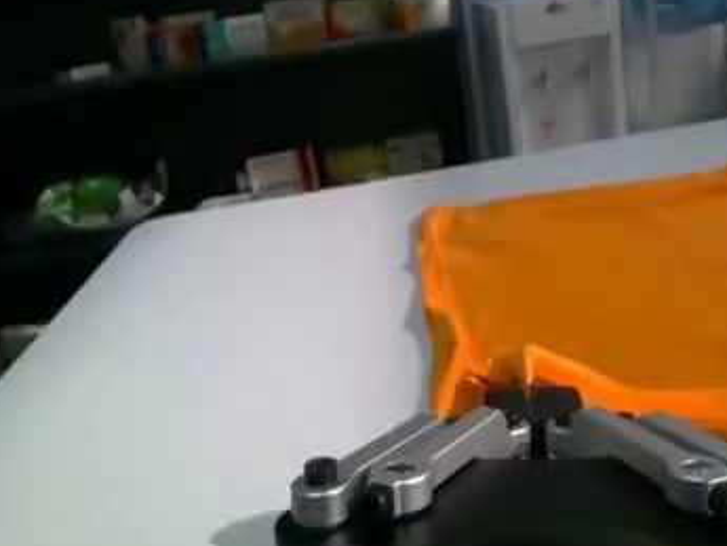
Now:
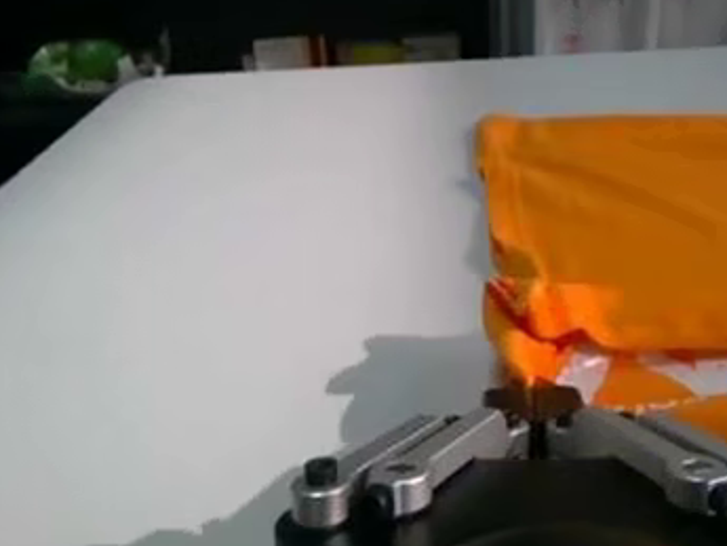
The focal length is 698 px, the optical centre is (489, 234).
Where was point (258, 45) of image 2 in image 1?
[250, 163]
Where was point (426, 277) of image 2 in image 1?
[413, 382]
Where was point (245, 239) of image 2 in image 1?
[252, 365]
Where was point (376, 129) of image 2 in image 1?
[361, 247]
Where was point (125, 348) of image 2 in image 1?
[155, 478]
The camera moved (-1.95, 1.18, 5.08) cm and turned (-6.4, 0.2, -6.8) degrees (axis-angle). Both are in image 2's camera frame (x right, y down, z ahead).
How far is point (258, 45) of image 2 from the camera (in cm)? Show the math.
Match in image 1: (250, 163)
Lens distortion: small
Without the rotation = (250, 163) rotated by (6.4, -0.2, 6.8) degrees = (257, 54)
Parallax in y = 54 - 45 = 9 px, too small to triangulate
Depth ~ 172.4 cm
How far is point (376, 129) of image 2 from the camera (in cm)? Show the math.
Match in image 1: (361, 247)
Lens distortion: small
Without the rotation = (361, 247) rotated by (6.4, -0.2, 6.8) degrees = (362, 153)
Parallax in y = 153 - 129 = 24 px
Pixels from centre = 153 - 234 = -81 px
Depth = (focal length * move down - pixels from centre * move ahead) / parallax = (698 * 1.18 - (-81) * 5.08) / 24 = (823.64 - (-411.48)) / 24 = 1235.12 / 24 = 51.5 cm
